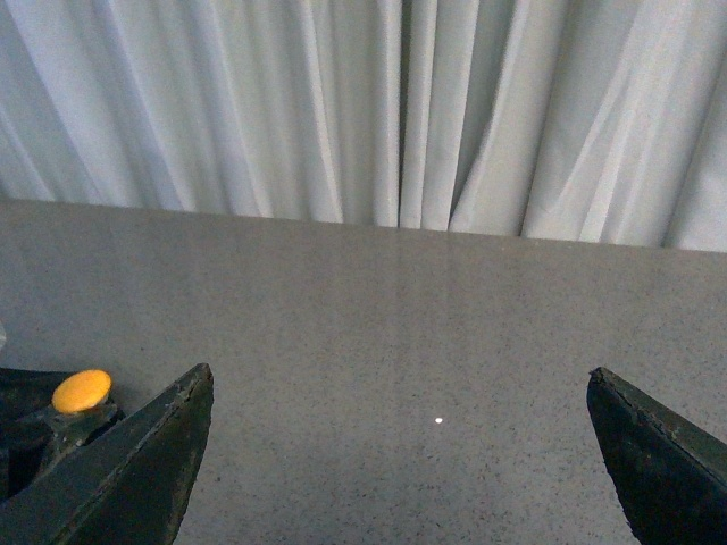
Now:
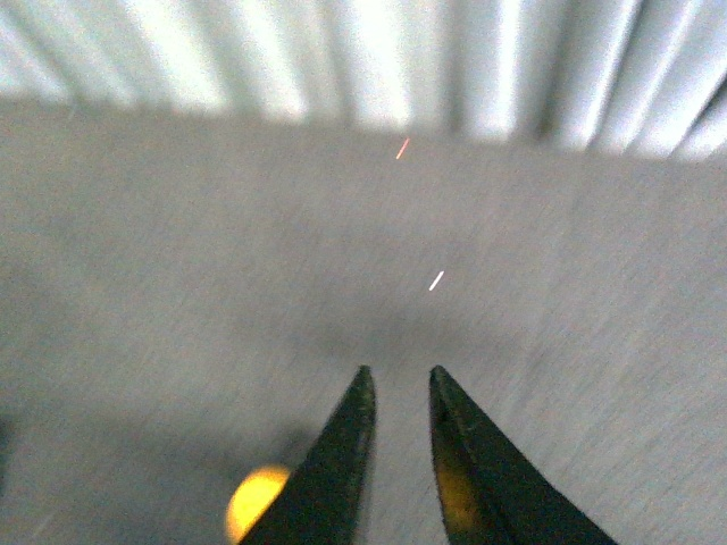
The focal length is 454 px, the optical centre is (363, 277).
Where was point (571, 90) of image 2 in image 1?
[376, 191]
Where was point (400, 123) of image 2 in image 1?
[265, 217]
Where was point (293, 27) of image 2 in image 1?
[188, 147]
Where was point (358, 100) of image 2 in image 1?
[234, 200]
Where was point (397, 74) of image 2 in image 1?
[261, 180]
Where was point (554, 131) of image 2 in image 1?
[372, 222]
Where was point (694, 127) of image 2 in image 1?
[453, 214]
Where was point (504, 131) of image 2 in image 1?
[338, 221]
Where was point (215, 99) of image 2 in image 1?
[124, 200]
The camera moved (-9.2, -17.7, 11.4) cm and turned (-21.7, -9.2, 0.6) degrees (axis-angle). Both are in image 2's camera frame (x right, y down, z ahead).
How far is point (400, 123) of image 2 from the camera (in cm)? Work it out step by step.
In image 1: (265, 217)
Lens distortion: small
Corrected for the turn = (265, 217) rotated by (21.7, 9.2, -0.6) degrees = (331, 27)
Parallax in y = 27 - 123 = -96 px
Pixels from centre = 27 - 277 = -250 px
Depth = (focal length × move down - pixels from centre × move ahead) / parallax = (454 × (-17.7) - (-250) × 11.4) / (-96) = (-8035.8 - (-2850)) / (-96) = -5185.8 / (-96) = 54.0 cm
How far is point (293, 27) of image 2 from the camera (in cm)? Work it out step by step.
In image 1: (188, 147)
Lens distortion: small
Corrected for the turn = (188, 147) rotated by (21.7, 9.2, -0.6) degrees = (239, -57)
Parallax in y = -57 - 27 = -84 px
Pixels from centre = -57 - 277 = -334 px
Depth = (focal length × move down - pixels from centre × move ahead) / parallax = (454 × (-17.7) - (-334) × 11.4) / (-84) = (-8035.8 - (-3807.6)) / (-84) = -4228.2 / (-84) = 50.3 cm
